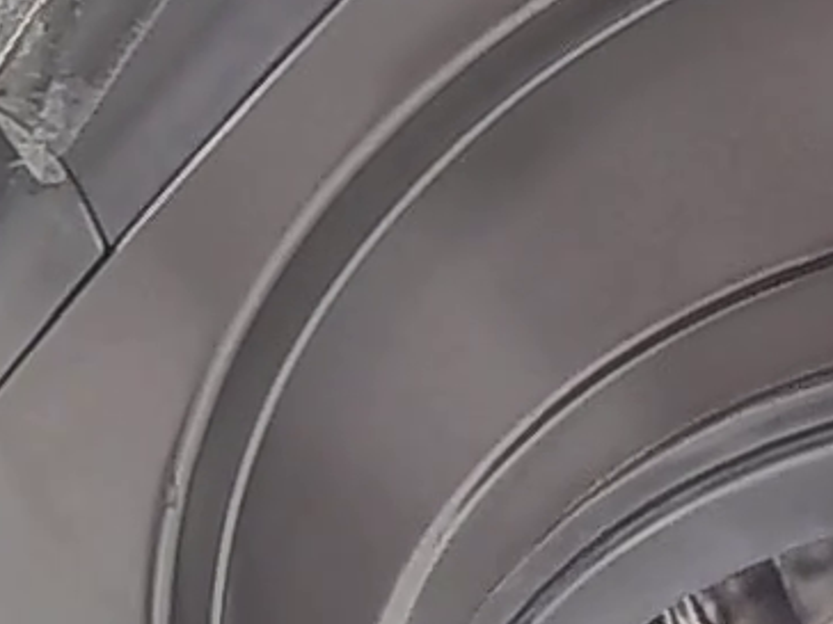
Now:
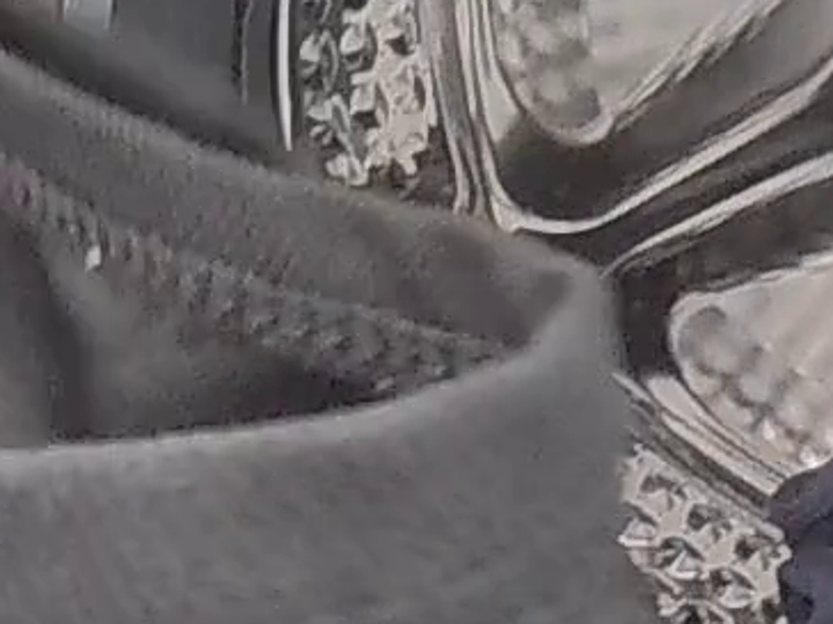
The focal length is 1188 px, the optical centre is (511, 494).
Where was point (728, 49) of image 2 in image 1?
out of view
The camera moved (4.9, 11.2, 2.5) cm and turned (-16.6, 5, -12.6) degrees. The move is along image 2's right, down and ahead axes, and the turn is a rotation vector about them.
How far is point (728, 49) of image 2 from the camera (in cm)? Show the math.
Match in image 1: out of view, so can't triangulate
Estimated depth: about 47.3 cm
